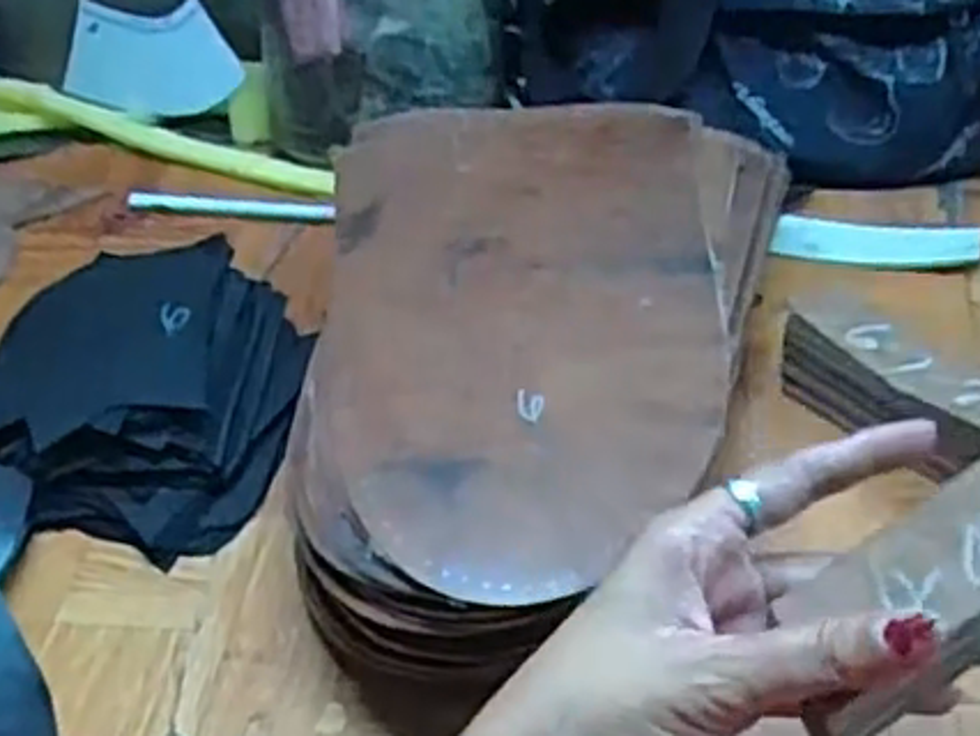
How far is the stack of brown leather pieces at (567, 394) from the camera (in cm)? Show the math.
Opposite edges: (498, 109), (498, 680)
Physical span: about 23.6 cm
Span in the image = 680 - 109 = 571 px
Focal length: about 1280 px
Distance from the camera = focal length * physical span / span in the image = 1280 * 23.6 / 571 = 52.9 cm
